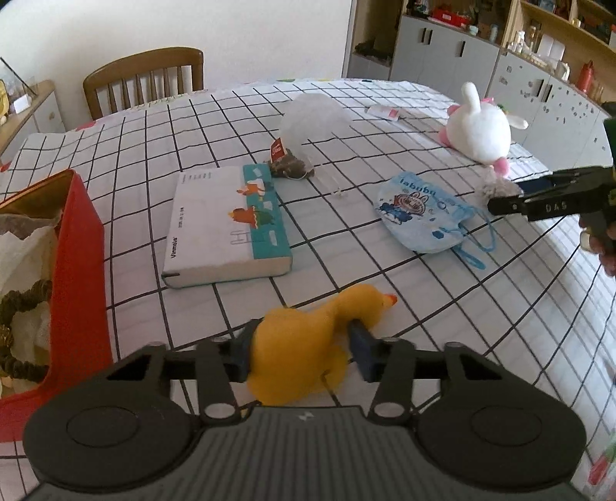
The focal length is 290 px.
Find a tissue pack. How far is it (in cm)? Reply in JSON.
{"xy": [227, 223], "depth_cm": 19.4}
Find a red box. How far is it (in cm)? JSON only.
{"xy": [77, 278], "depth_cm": 13.1}
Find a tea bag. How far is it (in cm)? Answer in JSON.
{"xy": [289, 165], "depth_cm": 26.1}
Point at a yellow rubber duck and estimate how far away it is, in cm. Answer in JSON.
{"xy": [308, 339], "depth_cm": 12.8}
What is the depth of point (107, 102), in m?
0.756
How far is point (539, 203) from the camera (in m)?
0.185
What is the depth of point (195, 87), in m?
0.814
